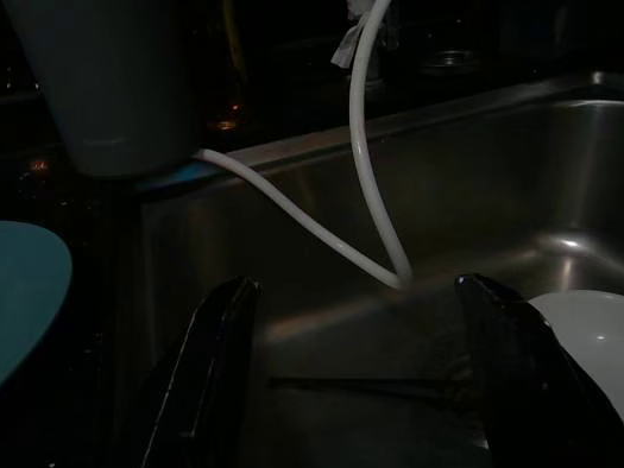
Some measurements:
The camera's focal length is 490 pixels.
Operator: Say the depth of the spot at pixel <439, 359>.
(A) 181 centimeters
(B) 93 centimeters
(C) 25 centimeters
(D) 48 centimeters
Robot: D
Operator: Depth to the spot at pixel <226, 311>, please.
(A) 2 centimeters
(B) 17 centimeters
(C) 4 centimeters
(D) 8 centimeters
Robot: D
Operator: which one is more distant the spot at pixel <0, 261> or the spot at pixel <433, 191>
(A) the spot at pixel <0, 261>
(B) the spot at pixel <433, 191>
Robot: B
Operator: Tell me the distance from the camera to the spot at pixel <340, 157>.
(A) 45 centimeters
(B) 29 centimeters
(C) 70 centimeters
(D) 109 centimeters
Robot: A
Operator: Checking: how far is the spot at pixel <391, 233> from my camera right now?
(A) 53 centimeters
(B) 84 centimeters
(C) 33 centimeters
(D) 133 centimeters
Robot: C
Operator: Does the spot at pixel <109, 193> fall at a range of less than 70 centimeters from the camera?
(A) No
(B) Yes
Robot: B
